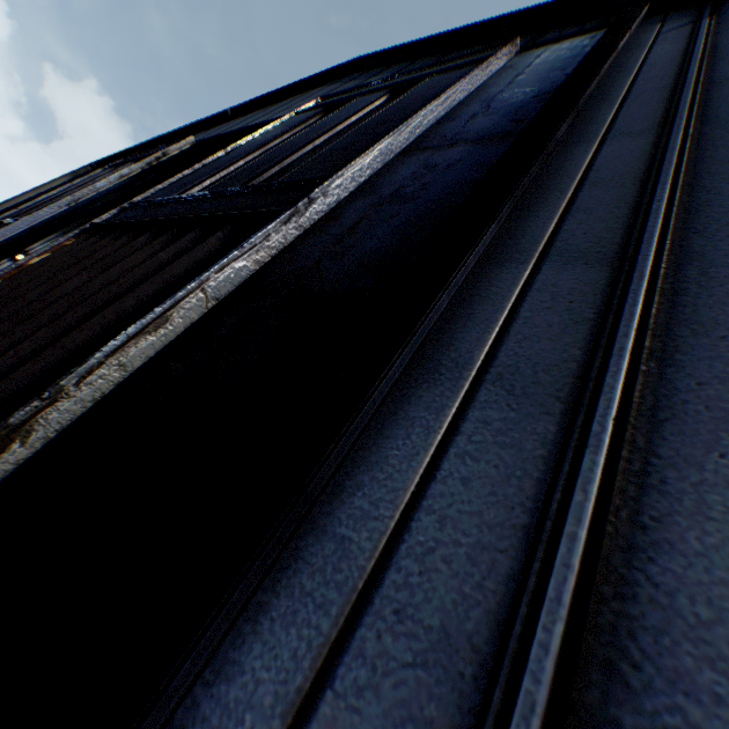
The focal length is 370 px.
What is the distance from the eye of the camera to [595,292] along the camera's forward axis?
5.42 feet

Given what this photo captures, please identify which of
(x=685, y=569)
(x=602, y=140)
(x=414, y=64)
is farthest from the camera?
(x=414, y=64)

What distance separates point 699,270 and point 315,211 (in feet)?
8.97

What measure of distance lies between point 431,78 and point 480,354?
268 inches

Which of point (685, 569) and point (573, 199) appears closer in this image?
point (685, 569)

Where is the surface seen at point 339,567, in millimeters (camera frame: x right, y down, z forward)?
(-74, 618, 1125)

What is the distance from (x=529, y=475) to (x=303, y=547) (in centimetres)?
76

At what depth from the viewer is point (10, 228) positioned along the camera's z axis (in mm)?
9106

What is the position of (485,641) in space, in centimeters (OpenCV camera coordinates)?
(29, 67, 90)

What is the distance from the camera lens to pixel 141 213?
5.35 metres

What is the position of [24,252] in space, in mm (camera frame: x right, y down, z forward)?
(-15301, -5035, 16737)

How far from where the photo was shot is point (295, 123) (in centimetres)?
741

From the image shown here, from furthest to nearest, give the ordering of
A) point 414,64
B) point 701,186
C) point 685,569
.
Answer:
1. point 414,64
2. point 701,186
3. point 685,569

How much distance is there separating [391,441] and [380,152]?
3.55 meters

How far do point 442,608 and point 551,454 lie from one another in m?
0.57

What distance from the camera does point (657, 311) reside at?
1467mm

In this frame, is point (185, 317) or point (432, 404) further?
point (185, 317)

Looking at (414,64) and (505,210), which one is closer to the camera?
(505,210)

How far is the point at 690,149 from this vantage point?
2311 mm

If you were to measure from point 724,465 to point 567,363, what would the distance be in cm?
53

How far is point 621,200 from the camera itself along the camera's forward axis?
213cm

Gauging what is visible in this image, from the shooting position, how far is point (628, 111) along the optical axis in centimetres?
307

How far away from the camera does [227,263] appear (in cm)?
273
